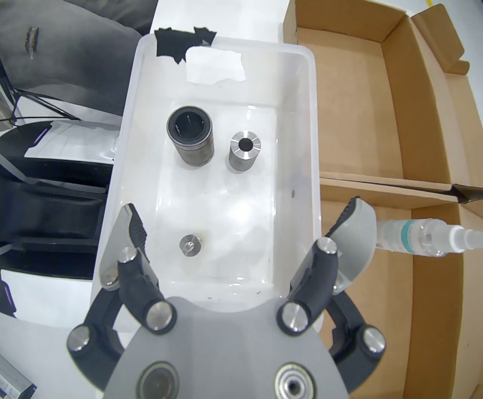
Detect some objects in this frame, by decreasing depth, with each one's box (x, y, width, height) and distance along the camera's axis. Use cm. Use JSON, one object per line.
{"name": "white plastic bin", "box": [93, 34, 228, 277], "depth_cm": 25.4}
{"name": "small metal cylinder", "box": [167, 106, 47, 60], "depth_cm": 23.4}
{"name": "small metal cylinder", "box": [229, 130, 32, 41], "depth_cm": 23.4}
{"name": "silver metal cylinder", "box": [179, 234, 23, 23], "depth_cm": 20.3}

